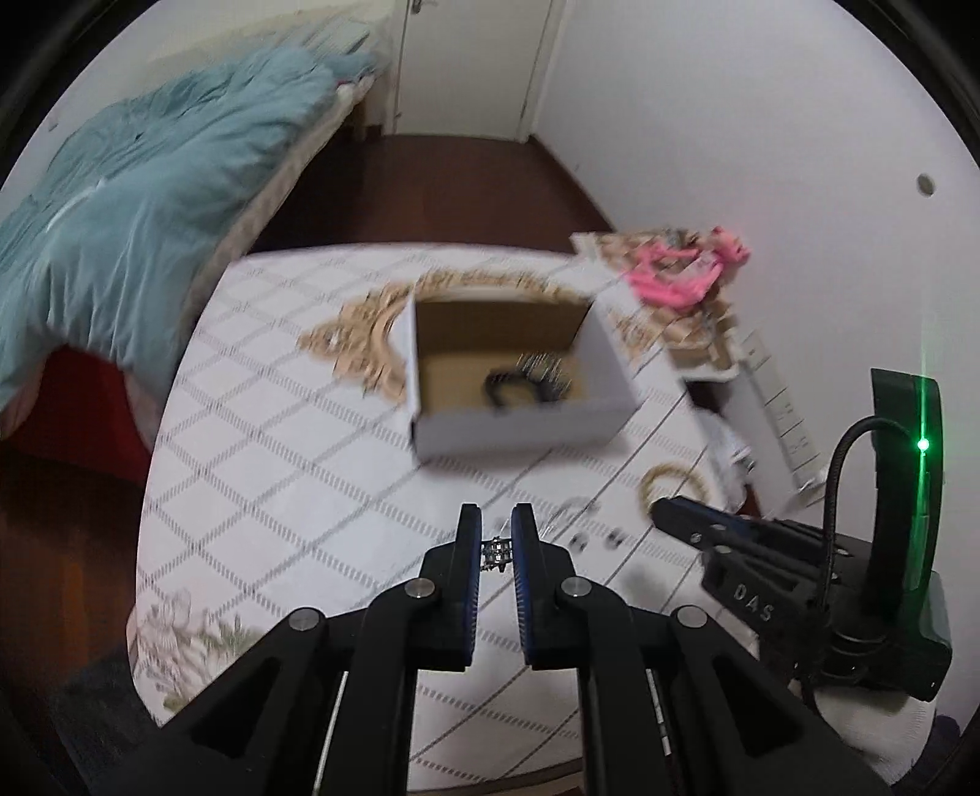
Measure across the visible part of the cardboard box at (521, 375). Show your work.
Physical span ≈ 13.9 cm
Edges: (514, 298), (528, 450)
Span in the image = √((528 − 514)² + (450 − 298)²) = 153 px
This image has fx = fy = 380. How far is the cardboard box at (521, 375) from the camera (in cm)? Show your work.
Depth = focal length × physical span ÷ span in the image = 380 × 13.9 ÷ 153 = 34.5 cm
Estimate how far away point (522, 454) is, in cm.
32.7
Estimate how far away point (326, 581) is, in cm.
24.1
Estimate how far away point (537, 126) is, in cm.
190.0
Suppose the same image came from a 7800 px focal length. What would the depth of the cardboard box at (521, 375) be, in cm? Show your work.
Depth = focal length × physical span ÷ span in the image = 7800 × 13.9 ÷ 153 = 708.6 cm
